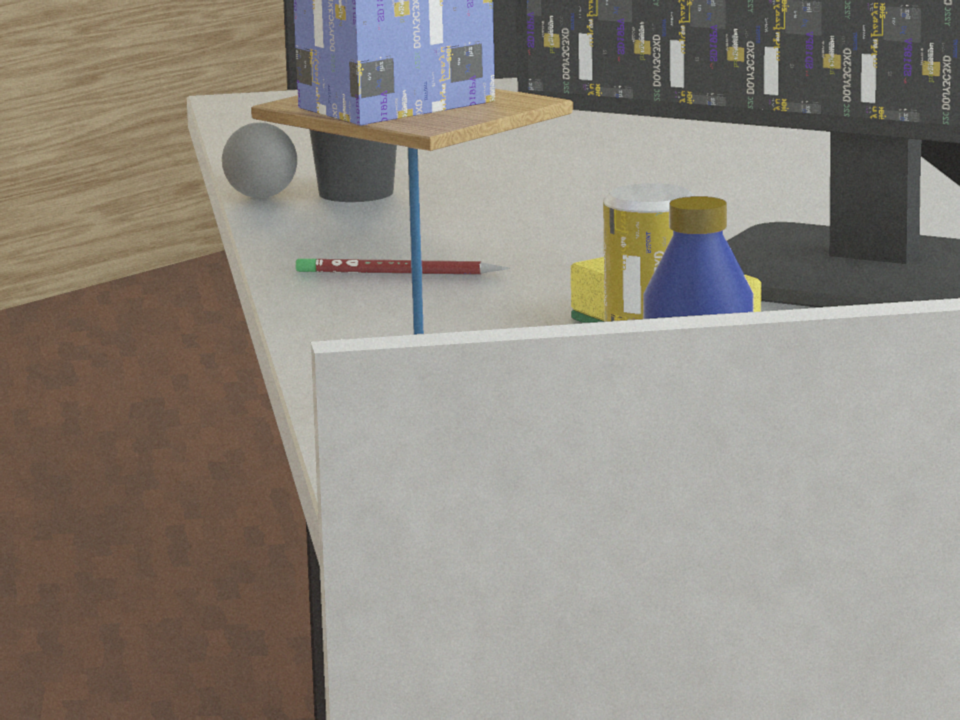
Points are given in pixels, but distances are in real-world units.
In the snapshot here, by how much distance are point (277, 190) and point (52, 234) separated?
9.436ft

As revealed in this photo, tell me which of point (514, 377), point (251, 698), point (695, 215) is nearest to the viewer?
point (514, 377)

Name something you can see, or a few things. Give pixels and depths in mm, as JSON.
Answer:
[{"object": "ball", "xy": [259, 160], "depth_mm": 2322}]

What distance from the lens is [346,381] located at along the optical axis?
1.506 meters

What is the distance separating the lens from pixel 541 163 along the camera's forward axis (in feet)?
8.013

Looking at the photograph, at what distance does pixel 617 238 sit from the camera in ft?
5.793

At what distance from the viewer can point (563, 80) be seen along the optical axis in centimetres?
216.2

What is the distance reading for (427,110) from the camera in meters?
1.755

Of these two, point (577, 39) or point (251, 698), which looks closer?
point (577, 39)

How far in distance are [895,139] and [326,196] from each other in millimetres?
477

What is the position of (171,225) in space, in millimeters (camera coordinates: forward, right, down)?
(5349, -526, -229)

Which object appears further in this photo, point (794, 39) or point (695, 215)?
point (794, 39)

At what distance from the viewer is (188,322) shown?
501.4 cm

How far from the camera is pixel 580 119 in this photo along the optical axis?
2592 millimetres

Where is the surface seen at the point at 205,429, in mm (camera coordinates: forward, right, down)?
(4477, -391, 99)

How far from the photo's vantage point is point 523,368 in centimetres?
151.8

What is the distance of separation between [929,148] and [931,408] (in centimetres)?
141.2

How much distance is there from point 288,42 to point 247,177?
75.0 cm
